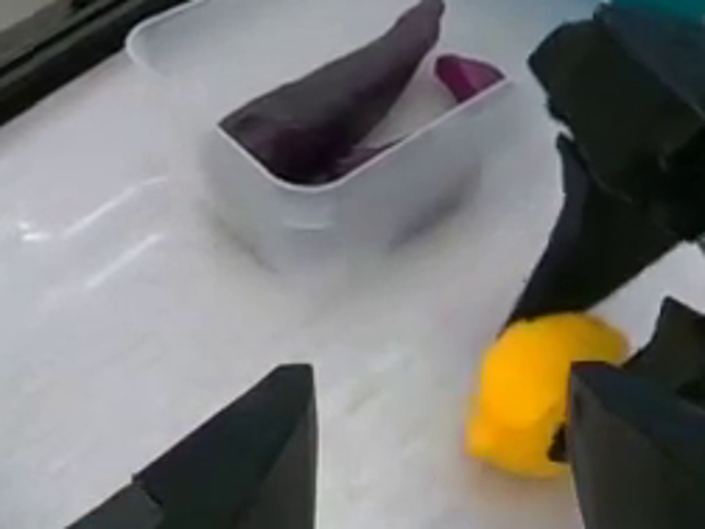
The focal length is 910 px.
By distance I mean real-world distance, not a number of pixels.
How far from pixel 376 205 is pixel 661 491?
27.8cm

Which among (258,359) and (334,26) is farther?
(334,26)

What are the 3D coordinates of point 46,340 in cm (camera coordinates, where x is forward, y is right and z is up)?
(35.7, -12.1, -3.0)

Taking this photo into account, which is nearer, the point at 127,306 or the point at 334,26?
the point at 127,306

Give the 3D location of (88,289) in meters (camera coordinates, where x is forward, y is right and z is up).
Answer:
(0.374, -0.109, -0.010)

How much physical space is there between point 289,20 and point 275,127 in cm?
8.5

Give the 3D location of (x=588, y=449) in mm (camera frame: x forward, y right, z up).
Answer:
(97, 25, -20)

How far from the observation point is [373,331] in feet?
1.193

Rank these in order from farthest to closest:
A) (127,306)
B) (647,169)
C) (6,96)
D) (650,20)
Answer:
(6,96)
(127,306)
(650,20)
(647,169)

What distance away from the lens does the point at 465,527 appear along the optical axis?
0.310 m

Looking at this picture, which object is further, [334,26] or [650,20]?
[334,26]

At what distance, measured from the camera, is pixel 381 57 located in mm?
421

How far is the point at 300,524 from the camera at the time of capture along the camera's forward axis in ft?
0.305

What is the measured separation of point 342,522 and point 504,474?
0.061 metres

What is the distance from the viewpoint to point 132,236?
39.3cm

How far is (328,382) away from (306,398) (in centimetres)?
25.5

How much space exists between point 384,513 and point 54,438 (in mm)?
123

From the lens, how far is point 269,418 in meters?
0.088

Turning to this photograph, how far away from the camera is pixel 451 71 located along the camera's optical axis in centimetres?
45.2

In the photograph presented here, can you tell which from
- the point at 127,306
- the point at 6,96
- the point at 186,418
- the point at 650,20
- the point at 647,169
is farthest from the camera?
the point at 6,96

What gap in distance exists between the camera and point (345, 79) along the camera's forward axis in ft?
1.325

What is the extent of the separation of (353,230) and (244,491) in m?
0.285

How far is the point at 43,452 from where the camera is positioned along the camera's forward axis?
326 millimetres
